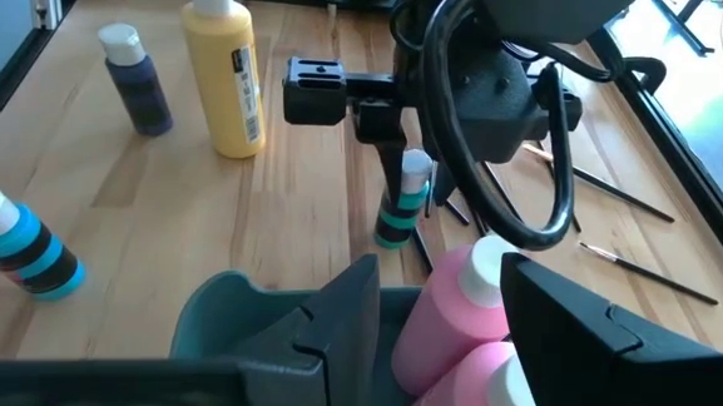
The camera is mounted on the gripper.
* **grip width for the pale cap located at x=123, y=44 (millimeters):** 27
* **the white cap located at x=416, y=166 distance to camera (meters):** 0.29
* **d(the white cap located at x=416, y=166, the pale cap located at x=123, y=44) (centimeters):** 25
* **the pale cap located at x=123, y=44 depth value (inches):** 13
